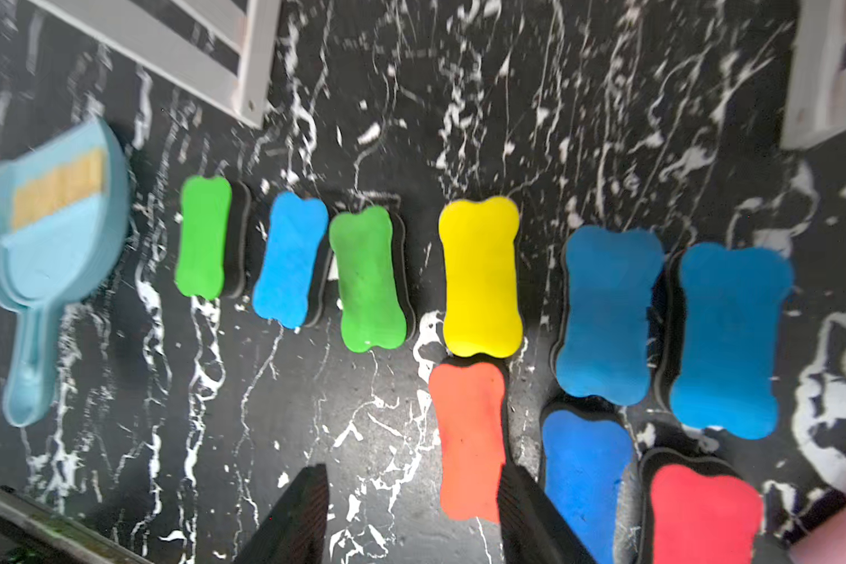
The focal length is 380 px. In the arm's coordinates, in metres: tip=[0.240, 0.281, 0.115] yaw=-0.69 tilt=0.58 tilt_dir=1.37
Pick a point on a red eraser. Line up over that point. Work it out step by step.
Red eraser: pixel (466, 389)
Where the gripper would land: (473, 388)
Error right in the image ≈ -0.004 m
Error up in the image ≈ -0.001 m
Image right, in the arm's axes = (cos(yaw), sin(yaw)) = (cos(-0.69), sin(-0.69)) = (0.771, -0.637)
Image up, in the arm's axes = (-sin(yaw), cos(yaw)) = (0.637, 0.771)
Move = error right × image right + error up × image up = -0.004 × (0.771, -0.637) + (-0.001) × (0.637, 0.771) = (-0.004, 0.002) m
New position = tip + move = (0.240, 0.281) + (-0.004, 0.002) = (0.236, 0.283) m
Distance to move = √((-0.004)² + 0.002²) = 0.004 m
Lined up already (within 0.02 m)? 0.004 < 0.02, so yes
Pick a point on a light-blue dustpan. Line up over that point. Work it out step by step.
Light-blue dustpan: pixel (50, 261)
Where the gripper would land: (473, 388)
Error right in the image ≈ -0.318 m
Error up in the image ≈ 0.063 m
Image right, in the arm's axes = (cos(yaw), sin(yaw)) = (cos(-0.69), sin(-0.69)) = (0.771, -0.637)
Image up, in the arm's axes = (-sin(yaw), cos(yaw)) = (0.637, 0.771)
Move = error right × image right + error up × image up = -0.318 × (0.771, -0.637) + 0.063 × (0.637, 0.771) = (-0.205, 0.251) m
New position = tip + move = (0.240, 0.281) + (-0.205, 0.251) = (0.035, 0.532) m
Distance to move = √((-0.205)² + 0.251²) = 0.324 m
Lined up already (within 0.02 m)? 0.324 ≥ 0.02, so no
